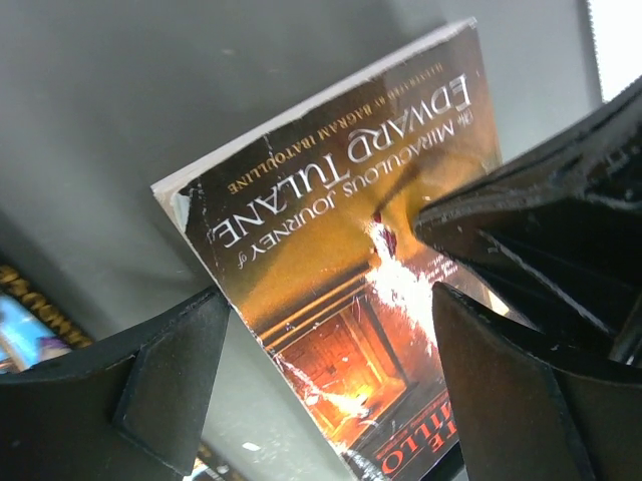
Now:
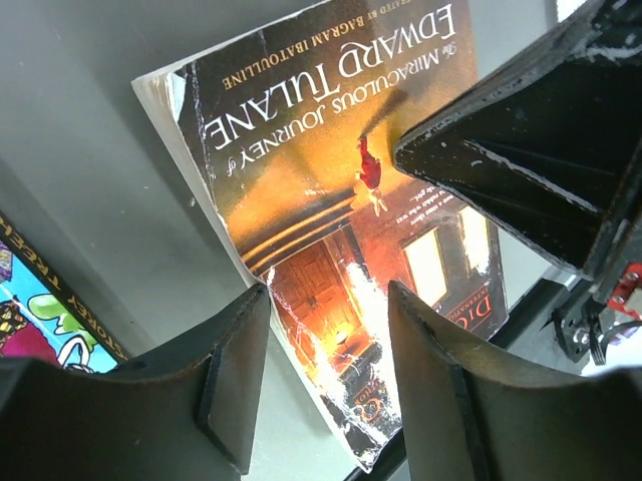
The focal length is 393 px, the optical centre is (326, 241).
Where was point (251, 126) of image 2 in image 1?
[260, 221]
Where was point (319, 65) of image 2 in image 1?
[327, 155]
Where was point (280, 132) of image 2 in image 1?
[290, 222]
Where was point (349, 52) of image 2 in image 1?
[357, 139]
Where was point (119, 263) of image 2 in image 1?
hidden
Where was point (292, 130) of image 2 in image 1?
[303, 218]
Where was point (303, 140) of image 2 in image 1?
[314, 226]
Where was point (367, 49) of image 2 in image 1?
[376, 133]
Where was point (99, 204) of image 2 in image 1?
[131, 293]
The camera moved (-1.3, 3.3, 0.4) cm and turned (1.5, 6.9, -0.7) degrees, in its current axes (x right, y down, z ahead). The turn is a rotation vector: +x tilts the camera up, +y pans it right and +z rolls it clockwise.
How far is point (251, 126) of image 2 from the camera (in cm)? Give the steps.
In image 1: (260, 221)
Lens distortion: small
Corrected for the turn = (260, 221) rotated by (-1.5, -6.9, 0.7) degrees = (210, 230)
Parallax in y = 230 − 126 = 104 px
Pixels from centre = 230 − 241 = -11 px
Depth = (focal length × move down − pixels from centre × move ahead) ÷ parallax = (393 × 3.3 − (-11) × 0.4) ÷ 104 = (1296.9 − (-4.4)) ÷ 104 = 1301.3 ÷ 104 = 12.5 cm
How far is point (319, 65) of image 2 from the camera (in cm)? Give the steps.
In image 1: (327, 155)
Lens distortion: small
Corrected for the turn = (327, 155) rotated by (-1.5, -6.9, 0.7) degrees = (281, 165)
Parallax in y = 165 − 65 = 100 px
Pixels from centre = 165 − 241 = -76 px
Depth = (focal length × move down − pixels from centre × move ahead) ÷ parallax = (393 × 3.3 − (-76) × 0.4) ÷ 100 = (1296.9 − (-30.4)) ÷ 100 = 1327.3 ÷ 100 = 13.3 cm
